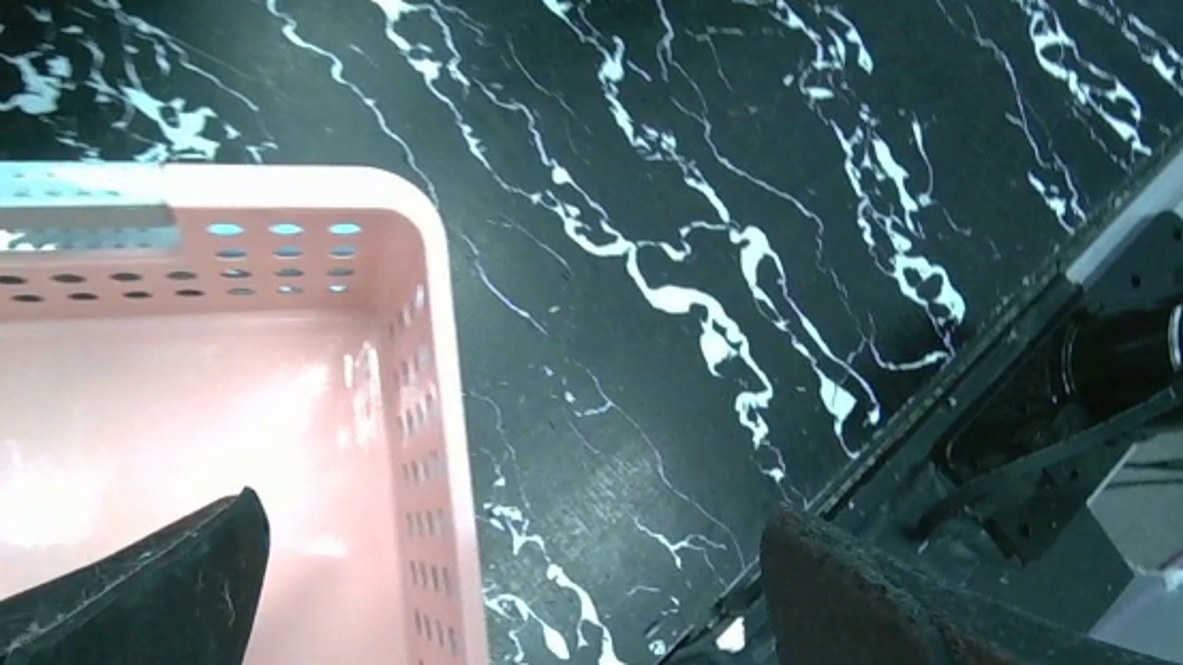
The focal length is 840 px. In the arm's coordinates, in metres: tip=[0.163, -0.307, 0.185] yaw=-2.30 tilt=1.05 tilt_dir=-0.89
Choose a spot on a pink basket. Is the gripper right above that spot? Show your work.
Pink basket: pixel (71, 381)
Going straight down, the gripper lands at: (446, 531)
Error right in the image ≈ -0.106 m
Error up in the image ≈ 0.046 m
Image right, in the arm's axes = (cos(yaw), sin(yaw)) = (cos(-2.30), sin(-2.30)) = (-0.666, -0.746)
Image up, in the arm's axes = (-sin(yaw), cos(yaw)) = (0.746, -0.666)
Move = error right * image right + error up * image up = -0.106 * (-0.666, -0.746) + 0.046 * (0.746, -0.666) = (0.105, 0.048) m
Target = tip + move = (0.163, -0.307) + (0.105, 0.048) = (0.268, -0.259) m
Distance to move = sqrt(0.105^2 + 0.048^2) = 0.115 m
Lined up (within 0.02 m)? 0.115 >= 0.02, so no
